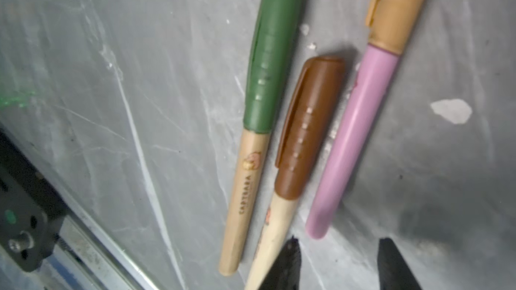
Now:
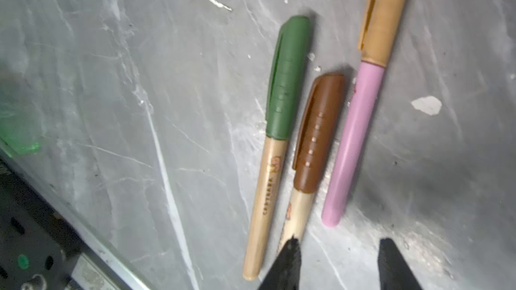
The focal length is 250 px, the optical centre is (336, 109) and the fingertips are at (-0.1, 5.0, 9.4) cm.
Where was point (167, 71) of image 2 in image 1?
[135, 31]
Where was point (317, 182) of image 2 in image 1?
[303, 187]
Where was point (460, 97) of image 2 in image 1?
[500, 106]
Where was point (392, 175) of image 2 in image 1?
[395, 191]
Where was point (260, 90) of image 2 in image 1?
[240, 66]
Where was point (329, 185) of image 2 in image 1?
[316, 193]
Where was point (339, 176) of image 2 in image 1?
[328, 186]
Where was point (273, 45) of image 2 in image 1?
[256, 9]
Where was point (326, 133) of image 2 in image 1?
[317, 132]
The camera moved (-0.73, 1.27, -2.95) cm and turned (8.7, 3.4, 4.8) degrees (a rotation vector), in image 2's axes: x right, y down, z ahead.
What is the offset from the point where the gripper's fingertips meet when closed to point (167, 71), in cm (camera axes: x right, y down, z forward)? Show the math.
Match in image 1: (135, 31)
Lens distortion: small
Without the rotation = (135, 31) rotated by (-8.7, -3.4, -4.8) degrees = (112, 86)
Shift in x = 112 - 167 = -55 px
Pixels from centre = 112 - 336 = -224 px
Depth = (focal length × move right - pixels from centre × move ahead) / shift = (250 × (-0.73) - (-224) × (-2.95)) / (-55) = (-182.5 - 660.8) / (-55) = -843.3 / (-55) = 15.3 cm
Right of the camera ≈ -10.5 cm
Down from the camera ≈ -2.2 cm
From the fingertips = (right, down, depth) - fingertips = (-10.5, -2.2, 15.3) - (-0.1, 5.0, 9.4) = (-10.4, -7.2, 5.9) cm
Would closing now pinch that exact spot? no
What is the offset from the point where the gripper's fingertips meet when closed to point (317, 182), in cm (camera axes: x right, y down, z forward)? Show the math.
Match in image 1: (303, 187)
Lens distortion: small
Without the rotation = (303, 187) rotated by (-8.7, -3.4, -4.8) degrees = (294, 235)
Shift in y = 235 - 182 = 53 px
Pixels from centre = 235 - 109 = 126 px
Depth = (focal length × move down - pixels from centre × move ahead) / shift = (250 × 1.27 - 126 × (-2.95)) / 53 = (317.5 - (-371.7)) / 53 = 689.2 / 53 = 13.0 cm
Right of the camera ≈ -1.0 cm
Down from the camera ≈ 3.6 cm
From the fingertips = (right, down, depth) - fingertips = (-1.0, 3.6, 13.0) - (-0.1, 5.0, 9.4) = (-0.9, -1.4, 3.6) cm
Would closing now pinch that exact spot? no
